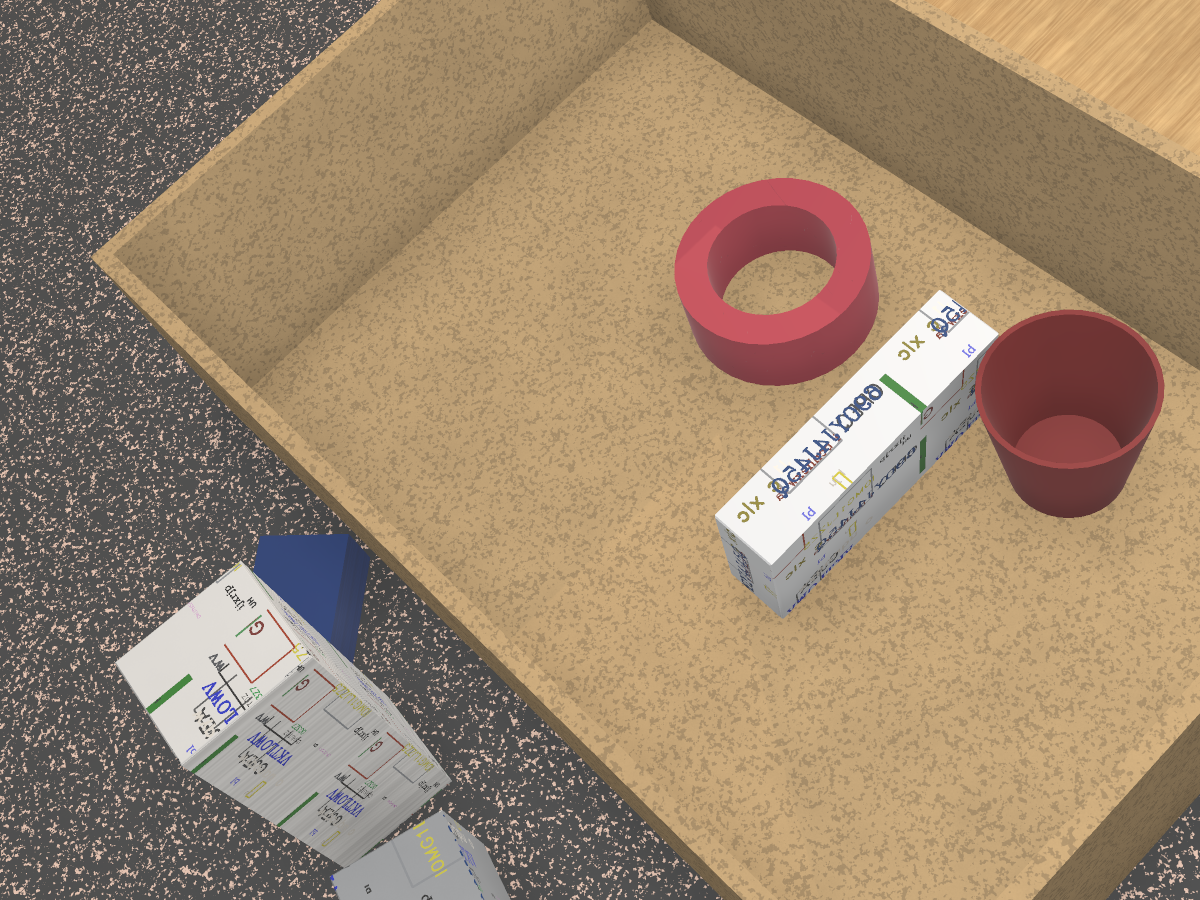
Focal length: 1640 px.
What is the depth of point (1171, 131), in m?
1.874
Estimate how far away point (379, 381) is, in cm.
103.9
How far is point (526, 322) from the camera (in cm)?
103.2
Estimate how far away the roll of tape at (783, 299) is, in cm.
99.2
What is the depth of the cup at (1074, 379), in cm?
86.1
